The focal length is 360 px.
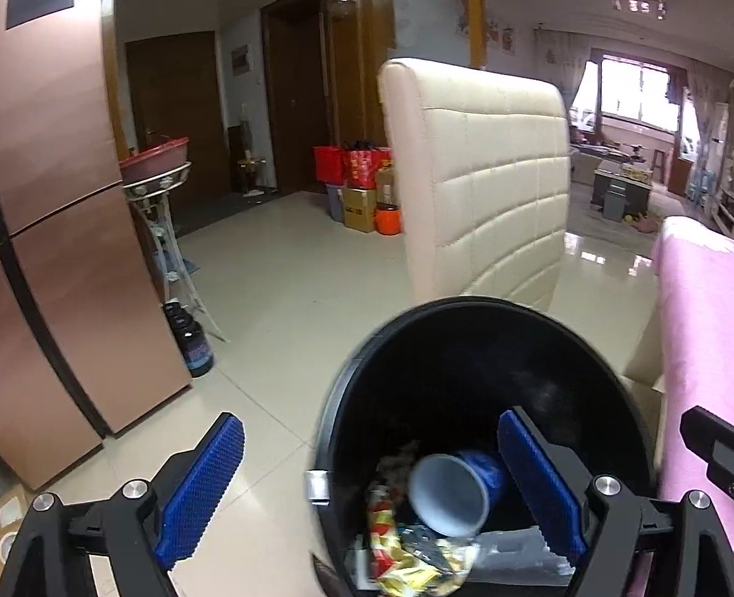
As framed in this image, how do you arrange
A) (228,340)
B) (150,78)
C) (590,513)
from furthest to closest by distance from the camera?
(150,78) → (228,340) → (590,513)

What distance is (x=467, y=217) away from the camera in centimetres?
35.7

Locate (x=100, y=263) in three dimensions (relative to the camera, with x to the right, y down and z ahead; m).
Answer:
(-0.788, -0.114, 0.862)

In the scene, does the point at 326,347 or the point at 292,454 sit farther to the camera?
the point at 326,347

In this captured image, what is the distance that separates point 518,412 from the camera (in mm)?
101

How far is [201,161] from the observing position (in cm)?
342.6

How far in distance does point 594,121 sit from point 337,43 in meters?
4.30

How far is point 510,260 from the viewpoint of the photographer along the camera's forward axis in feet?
1.55

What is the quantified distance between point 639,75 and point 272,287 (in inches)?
223.51

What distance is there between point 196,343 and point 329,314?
0.63 m

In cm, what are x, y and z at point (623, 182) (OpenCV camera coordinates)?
(225.2, -104.9, 250.0)

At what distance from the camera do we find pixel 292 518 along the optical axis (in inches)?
33.02

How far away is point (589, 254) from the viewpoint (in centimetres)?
211.2

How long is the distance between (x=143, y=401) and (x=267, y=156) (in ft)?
9.59

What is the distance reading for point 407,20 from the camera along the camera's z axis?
7.035ft

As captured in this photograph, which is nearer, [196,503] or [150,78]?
[196,503]

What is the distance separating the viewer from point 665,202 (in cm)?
320.4

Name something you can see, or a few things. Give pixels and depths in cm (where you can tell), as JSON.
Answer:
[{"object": "blue paper cup", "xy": [460, 490], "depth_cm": 29.5}, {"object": "clear plastic packet", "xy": [519, 554]}, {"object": "cream padded chair", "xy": [482, 179], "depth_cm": 36.9}, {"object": "black round trash bin", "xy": [371, 362], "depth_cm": 17.1}, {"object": "copper fridge", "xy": [17, 197]}]
